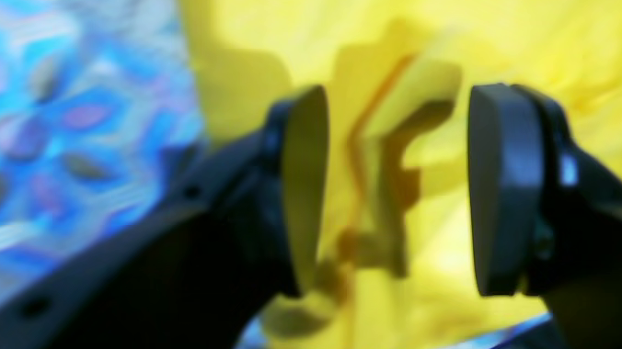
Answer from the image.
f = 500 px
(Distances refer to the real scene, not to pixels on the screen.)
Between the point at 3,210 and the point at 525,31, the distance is 7.5 in.
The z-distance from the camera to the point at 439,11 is 6.8 in.
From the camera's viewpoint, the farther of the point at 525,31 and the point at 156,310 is the point at 525,31.
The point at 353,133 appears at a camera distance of 7.4 in.
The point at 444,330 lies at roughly 8.3 in from the camera.
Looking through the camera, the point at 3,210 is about 7.3 in away.
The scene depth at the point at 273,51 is 7.2 in.
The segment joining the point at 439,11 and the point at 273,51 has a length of 2.4 in.
